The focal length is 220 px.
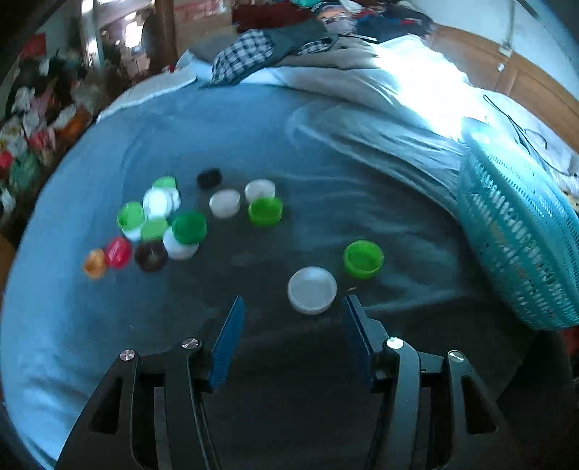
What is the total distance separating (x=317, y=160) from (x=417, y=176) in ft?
0.473

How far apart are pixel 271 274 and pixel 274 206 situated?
6.6cm

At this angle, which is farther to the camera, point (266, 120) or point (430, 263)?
point (266, 120)

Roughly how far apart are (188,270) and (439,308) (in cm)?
20.8

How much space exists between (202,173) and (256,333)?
0.194 metres

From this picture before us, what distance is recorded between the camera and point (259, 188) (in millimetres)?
217

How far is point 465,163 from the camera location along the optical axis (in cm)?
18.2

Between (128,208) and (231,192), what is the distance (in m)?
0.110

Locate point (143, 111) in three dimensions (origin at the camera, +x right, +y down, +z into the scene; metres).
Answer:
(-0.406, -0.368, 0.433)

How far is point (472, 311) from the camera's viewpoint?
0.469 ft

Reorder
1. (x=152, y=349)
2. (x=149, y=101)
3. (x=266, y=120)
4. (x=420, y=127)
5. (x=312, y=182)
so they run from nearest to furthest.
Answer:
(x=152, y=349) → (x=312, y=182) → (x=266, y=120) → (x=420, y=127) → (x=149, y=101)

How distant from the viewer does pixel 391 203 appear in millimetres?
222

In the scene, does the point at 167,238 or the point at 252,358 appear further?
the point at 167,238

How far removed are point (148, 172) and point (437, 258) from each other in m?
0.368

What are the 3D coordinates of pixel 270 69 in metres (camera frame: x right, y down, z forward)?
(-0.060, -0.524, 0.511)

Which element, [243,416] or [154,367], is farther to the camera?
[243,416]

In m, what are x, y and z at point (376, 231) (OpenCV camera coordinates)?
(0.081, -0.012, 0.196)

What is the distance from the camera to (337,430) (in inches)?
3.92

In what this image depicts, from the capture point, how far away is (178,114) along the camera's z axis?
392 mm

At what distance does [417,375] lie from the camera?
0.181ft

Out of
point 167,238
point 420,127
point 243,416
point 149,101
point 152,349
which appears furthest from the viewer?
point 149,101

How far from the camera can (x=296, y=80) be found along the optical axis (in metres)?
0.488

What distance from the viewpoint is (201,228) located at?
17.1 cm
